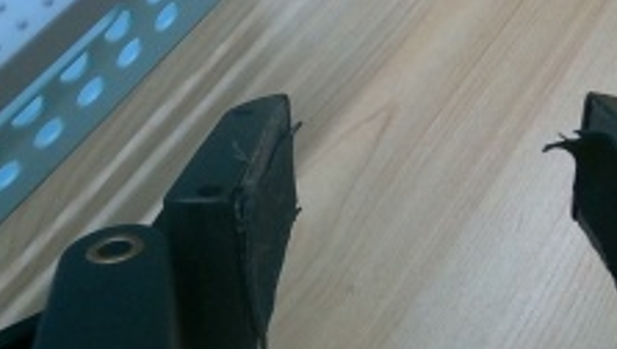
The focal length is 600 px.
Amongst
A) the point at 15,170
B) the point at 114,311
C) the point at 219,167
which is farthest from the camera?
the point at 15,170

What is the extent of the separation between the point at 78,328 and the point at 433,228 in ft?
0.456

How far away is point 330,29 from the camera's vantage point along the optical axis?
0.206 meters

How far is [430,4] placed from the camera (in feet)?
0.694

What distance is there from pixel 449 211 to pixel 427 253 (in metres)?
0.016

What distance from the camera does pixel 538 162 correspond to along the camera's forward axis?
197mm

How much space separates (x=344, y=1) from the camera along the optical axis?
8.25 inches

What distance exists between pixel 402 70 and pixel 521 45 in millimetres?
46

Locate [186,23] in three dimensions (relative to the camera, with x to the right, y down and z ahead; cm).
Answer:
(-3.7, -4.7, 19.3)

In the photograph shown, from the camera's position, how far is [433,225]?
190mm

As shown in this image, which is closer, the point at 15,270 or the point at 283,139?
the point at 283,139

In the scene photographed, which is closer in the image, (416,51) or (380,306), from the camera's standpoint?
(380,306)

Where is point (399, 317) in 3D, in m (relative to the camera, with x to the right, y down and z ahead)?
(0.028, 0.043, 0.181)

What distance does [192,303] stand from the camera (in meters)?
0.083

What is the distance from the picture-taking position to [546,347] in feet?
0.592

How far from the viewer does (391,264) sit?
0.609ft

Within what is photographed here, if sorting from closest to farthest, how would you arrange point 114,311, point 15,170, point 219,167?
point 114,311 → point 219,167 → point 15,170

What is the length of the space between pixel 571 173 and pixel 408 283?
0.070 metres

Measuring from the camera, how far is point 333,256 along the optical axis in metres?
0.186

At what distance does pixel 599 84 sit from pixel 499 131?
4.5 centimetres

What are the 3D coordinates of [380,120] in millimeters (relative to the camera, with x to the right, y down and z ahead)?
(24, -18, 198)

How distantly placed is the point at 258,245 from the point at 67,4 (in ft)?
0.197

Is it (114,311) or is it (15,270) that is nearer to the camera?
(114,311)
